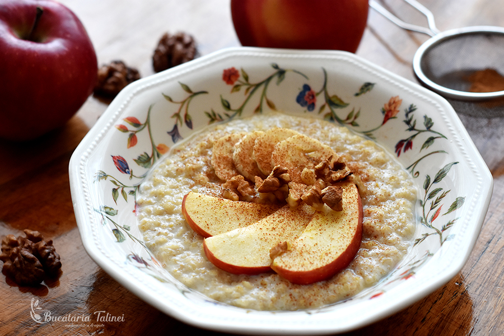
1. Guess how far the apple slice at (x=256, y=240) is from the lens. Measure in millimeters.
Close to 301 millimeters.
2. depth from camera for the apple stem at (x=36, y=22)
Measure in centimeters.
Depth: 37.1 centimeters.
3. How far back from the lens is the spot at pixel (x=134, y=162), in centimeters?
Estimated at 34.6 centimeters.
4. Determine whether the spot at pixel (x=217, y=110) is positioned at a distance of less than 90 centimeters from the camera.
yes
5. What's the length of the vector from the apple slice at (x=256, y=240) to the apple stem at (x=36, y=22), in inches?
I'd say 7.5 inches.
